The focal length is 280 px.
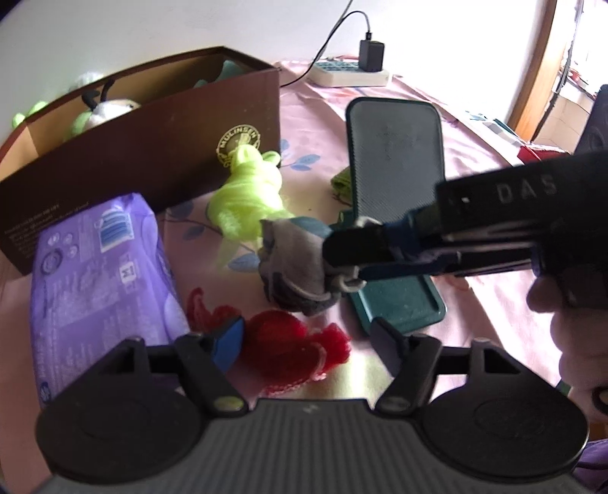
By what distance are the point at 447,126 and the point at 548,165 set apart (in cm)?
42.3

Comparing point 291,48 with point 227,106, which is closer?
point 227,106

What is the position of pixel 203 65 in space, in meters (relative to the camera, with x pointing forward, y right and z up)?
(0.307, -0.152, 0.258)

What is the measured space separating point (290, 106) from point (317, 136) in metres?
0.105

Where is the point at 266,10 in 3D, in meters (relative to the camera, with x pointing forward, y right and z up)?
(0.459, -0.105, 0.545)

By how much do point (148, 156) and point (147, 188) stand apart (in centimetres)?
3.2

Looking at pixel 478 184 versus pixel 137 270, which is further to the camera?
pixel 137 270

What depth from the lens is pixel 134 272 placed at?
0.129 m

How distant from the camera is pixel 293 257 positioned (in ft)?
0.484

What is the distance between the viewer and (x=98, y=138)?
144mm

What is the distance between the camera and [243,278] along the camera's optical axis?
0.199m

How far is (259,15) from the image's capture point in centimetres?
46.1

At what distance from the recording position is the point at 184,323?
130 millimetres

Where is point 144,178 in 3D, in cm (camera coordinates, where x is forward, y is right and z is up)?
(19.4, -13.7, 6.0)

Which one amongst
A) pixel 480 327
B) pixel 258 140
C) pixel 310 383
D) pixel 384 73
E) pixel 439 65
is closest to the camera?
pixel 310 383

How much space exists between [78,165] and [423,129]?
240 millimetres

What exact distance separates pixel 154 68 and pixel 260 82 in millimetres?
212

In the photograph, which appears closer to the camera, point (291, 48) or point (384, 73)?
point (384, 73)

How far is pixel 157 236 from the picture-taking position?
0.174 m

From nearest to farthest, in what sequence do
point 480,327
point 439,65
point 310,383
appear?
point 310,383
point 480,327
point 439,65

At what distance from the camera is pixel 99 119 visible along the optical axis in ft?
0.513

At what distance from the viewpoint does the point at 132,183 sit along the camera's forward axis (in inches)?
7.49

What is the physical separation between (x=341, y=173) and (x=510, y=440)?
24.7cm
